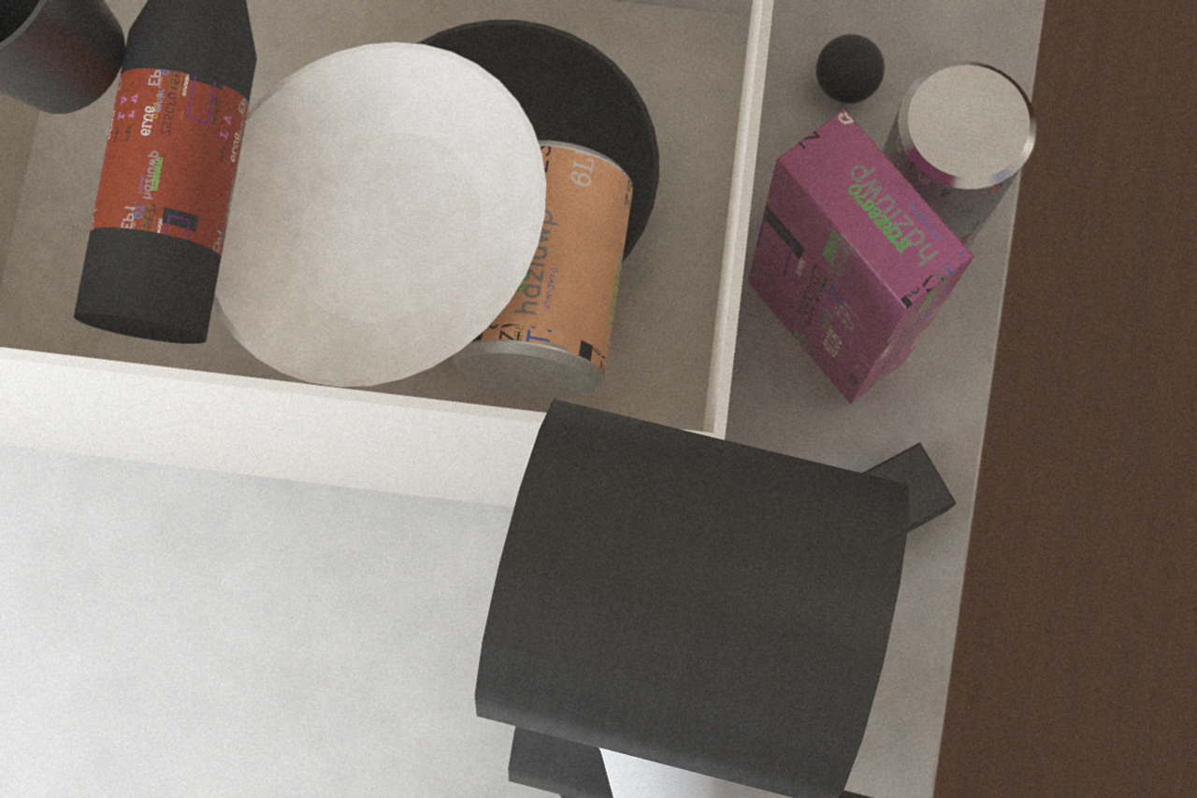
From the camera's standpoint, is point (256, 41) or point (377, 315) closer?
point (377, 315)

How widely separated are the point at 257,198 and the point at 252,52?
0.239 feet

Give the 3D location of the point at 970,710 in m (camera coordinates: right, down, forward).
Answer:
(0.373, 0.313, 1.632)

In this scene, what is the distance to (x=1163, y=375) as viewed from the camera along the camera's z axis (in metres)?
1.708

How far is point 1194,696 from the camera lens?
163.1 cm

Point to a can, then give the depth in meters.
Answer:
(561, 286), 0.760 meters

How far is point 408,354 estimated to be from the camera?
0.751 m

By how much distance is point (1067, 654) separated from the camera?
1643mm

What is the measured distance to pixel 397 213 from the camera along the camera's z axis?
788 millimetres

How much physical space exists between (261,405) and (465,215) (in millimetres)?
154

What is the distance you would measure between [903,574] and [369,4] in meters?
0.437

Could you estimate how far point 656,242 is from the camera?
891 millimetres

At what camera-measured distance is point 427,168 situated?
79.1 cm

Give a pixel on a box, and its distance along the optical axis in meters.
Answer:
(852, 256), 0.711 meters

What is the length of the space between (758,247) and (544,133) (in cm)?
15.2

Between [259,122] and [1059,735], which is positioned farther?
[1059,735]

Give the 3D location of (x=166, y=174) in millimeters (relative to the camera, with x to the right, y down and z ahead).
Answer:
(-194, -101, 731)

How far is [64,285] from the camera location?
892 millimetres

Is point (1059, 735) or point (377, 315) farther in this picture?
point (1059, 735)
